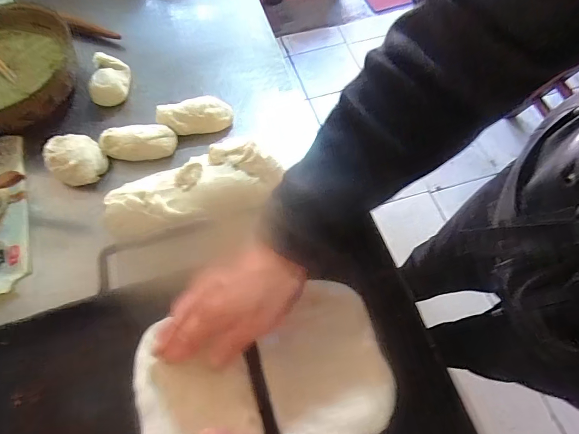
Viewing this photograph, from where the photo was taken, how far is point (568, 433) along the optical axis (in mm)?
1108

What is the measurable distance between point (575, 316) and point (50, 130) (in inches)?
31.63

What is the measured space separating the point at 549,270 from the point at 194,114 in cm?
49.0

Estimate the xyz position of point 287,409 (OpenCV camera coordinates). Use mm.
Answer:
(-3, 182, 339)

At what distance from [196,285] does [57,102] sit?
1.637 feet

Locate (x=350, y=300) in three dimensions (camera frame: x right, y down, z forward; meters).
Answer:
(0.063, 0.087, 0.378)

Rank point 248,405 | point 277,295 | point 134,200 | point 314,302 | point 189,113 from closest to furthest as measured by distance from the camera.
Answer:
1. point 277,295
2. point 248,405
3. point 314,302
4. point 134,200
5. point 189,113

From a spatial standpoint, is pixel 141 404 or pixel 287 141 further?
pixel 287 141

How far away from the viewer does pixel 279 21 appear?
216.2 centimetres

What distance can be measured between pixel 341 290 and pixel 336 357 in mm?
67

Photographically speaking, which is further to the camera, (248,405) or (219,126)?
(219,126)

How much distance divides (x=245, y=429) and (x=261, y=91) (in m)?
1.446

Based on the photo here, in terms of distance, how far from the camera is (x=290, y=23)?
2.226 m

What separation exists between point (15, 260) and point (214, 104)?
37.2cm

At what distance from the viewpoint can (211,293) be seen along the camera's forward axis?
0.302 meters

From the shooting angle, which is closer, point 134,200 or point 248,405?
point 248,405

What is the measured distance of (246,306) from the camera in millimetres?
281

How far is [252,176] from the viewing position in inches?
19.74

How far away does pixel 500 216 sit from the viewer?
1.547ft

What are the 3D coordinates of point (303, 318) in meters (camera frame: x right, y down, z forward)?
(0.014, 0.106, 0.374)

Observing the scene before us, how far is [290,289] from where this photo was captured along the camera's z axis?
288 millimetres

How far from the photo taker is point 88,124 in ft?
2.235

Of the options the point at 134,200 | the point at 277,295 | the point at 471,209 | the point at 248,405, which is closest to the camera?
the point at 277,295
